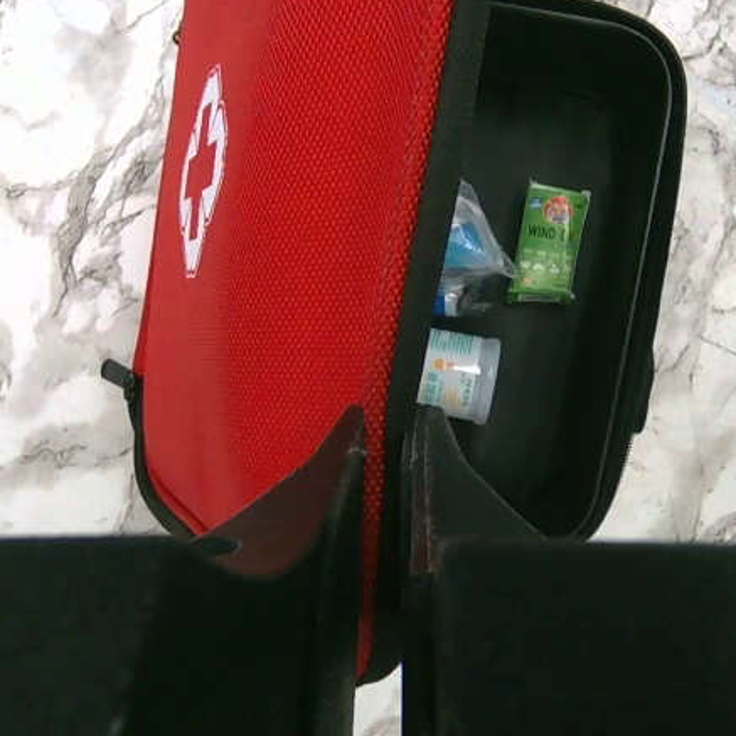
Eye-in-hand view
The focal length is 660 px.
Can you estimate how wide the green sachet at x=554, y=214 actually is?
3.0cm
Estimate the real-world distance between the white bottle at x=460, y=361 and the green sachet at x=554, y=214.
9.3cm
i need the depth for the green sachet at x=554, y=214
34.8cm
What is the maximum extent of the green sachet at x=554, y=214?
6.0cm
